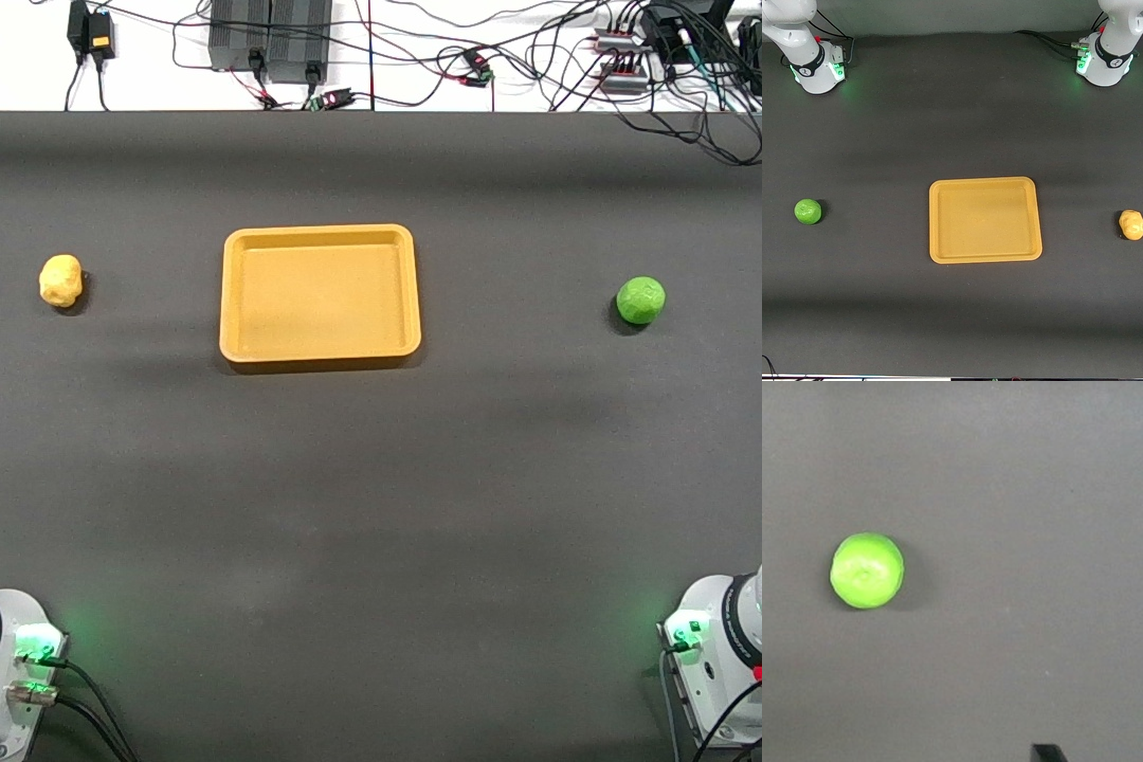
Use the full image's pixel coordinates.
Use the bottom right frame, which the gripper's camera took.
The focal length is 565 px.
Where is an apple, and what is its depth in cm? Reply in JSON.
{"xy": [866, 570], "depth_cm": 55.7}
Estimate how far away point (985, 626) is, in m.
0.63
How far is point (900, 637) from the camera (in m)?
0.64
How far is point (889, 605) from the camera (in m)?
0.64
